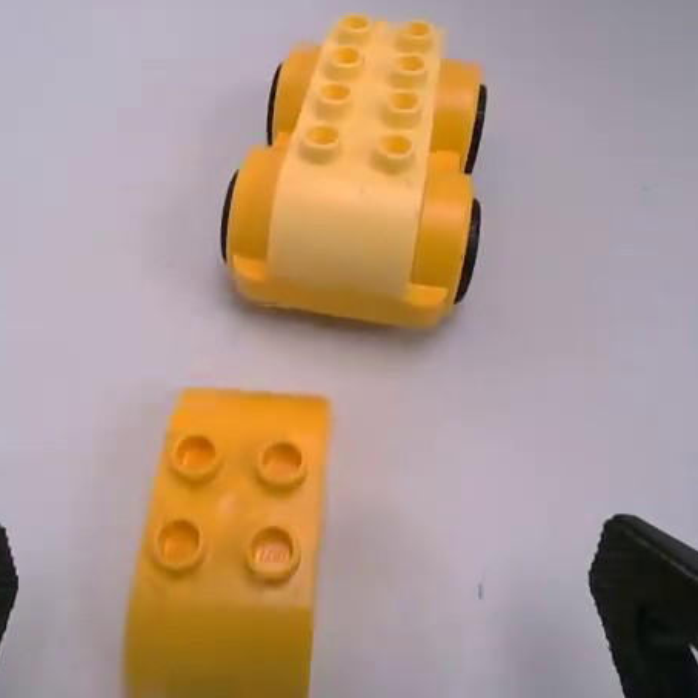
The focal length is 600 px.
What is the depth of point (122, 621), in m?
0.117
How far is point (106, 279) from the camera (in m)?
0.165
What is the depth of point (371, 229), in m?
0.131
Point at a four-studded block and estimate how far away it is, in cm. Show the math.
Position in the image: (231, 551)
Edges: (141, 540), (318, 554)
Apparent span = √((318 - 141)² + (554 - 540)²) = 178 px
Real span ≈ 3.0 cm
Depth = focal length · real span / apparent span = 600 · 3.0 / 178 = 10.1 cm
